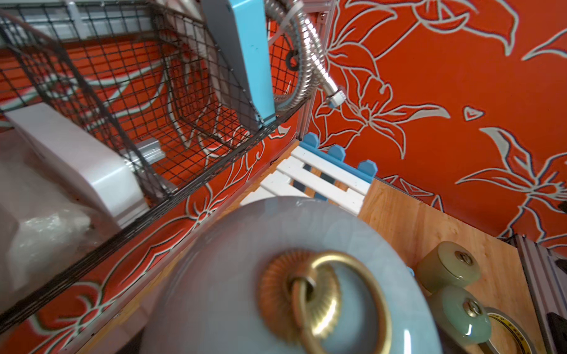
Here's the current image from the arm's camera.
* **point (313, 127) z distance from camera:** 79.2cm
* **camera-to-point (469, 33) distance:** 44.5cm
* **distance from camera to point (452, 326):** 33.2cm
* **point (64, 211) depth:** 12.6cm
* **farther target (point (244, 75), point (536, 98)):** point (536, 98)
* **estimated 3D distance, point (83, 40) to point (244, 75):** 13.5cm
* **point (536, 98)–point (452, 326) distance:** 49.7cm
* **point (64, 211) distance from point (313, 127):** 73.7cm
